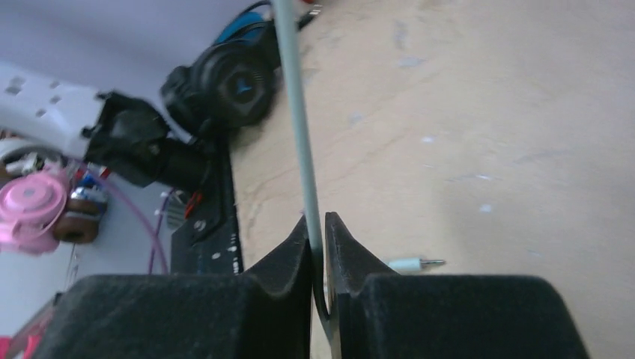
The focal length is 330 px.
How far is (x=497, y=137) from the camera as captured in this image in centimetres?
21.9

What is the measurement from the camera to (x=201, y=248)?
15.88 inches

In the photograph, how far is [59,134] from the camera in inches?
12.57

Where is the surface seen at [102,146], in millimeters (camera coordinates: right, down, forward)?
(-231, -41, 337)

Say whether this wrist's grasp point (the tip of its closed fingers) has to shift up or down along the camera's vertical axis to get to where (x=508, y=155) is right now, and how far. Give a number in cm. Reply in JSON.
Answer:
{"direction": "up", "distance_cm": 3.4}

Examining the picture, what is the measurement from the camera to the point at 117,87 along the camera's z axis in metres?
0.628

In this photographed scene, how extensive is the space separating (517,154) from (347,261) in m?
0.172

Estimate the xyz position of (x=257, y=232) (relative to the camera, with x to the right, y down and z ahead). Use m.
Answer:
(-0.071, 0.051, 0.352)

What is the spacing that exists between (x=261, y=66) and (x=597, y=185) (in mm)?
341

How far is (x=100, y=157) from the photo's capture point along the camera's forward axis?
346mm

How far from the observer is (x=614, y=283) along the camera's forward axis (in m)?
0.157

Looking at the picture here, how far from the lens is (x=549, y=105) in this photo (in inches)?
8.03

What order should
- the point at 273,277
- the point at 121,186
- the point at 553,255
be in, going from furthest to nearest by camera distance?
the point at 121,186, the point at 553,255, the point at 273,277

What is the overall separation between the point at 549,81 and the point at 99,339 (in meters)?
0.258

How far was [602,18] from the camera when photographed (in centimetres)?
20.1

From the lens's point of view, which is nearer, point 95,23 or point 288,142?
point 288,142

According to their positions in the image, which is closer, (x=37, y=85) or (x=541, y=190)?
(x=541, y=190)

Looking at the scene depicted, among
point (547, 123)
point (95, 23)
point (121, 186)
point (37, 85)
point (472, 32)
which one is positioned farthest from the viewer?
point (121, 186)

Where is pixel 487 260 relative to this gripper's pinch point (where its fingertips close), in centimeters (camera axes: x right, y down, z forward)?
(10.1, 3.1, 4.7)

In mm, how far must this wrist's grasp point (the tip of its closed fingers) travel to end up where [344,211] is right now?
135

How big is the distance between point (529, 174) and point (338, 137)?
0.171 metres

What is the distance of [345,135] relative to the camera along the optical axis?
0.315 meters

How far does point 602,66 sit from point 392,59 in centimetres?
16.3

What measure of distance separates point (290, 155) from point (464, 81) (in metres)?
0.190

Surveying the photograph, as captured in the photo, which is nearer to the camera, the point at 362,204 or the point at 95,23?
the point at 362,204

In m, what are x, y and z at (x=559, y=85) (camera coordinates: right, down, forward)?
(0.150, -0.063, 0.204)

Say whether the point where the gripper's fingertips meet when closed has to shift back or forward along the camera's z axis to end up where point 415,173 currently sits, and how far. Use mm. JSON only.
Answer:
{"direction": "forward", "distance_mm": 100}
